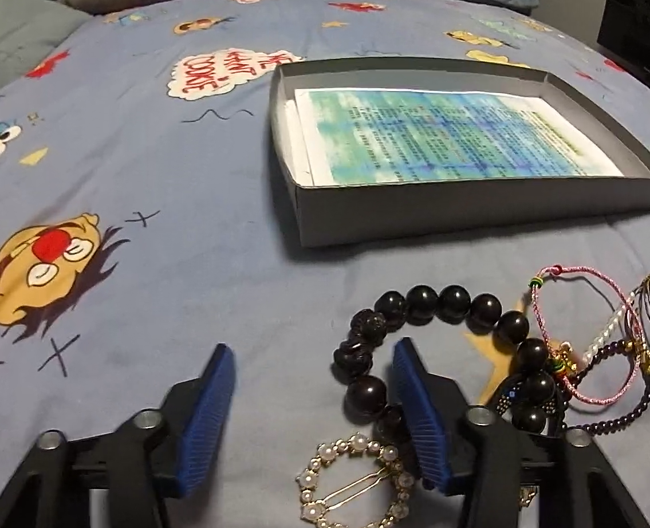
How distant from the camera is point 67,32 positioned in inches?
22.43

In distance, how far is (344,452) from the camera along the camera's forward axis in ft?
0.37

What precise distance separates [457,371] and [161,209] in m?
0.18

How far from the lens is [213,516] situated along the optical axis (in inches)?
3.66

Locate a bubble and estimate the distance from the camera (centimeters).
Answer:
[224,70], 32.6 centimeters

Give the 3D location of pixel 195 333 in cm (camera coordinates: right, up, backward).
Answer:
(-5.2, -2.8, -13.4)

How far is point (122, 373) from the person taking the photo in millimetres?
116

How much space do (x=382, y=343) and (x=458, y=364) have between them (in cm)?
3.3

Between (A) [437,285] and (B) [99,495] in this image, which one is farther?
(A) [437,285]

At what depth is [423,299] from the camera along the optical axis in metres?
0.14

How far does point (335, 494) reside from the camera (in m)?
0.10

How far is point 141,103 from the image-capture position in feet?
0.92

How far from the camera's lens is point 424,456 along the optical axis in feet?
0.26

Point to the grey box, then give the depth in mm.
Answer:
(476, 205), 161 mm

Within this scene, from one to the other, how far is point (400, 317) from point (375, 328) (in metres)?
0.01

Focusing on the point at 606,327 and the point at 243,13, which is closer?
the point at 606,327

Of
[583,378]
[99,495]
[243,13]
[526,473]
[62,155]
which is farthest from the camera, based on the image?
[243,13]

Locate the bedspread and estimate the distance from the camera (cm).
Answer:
(201,285), 15.2 cm

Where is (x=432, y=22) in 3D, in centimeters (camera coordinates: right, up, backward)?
(21.3, 46.9, -54.8)

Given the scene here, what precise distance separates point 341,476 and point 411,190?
119mm
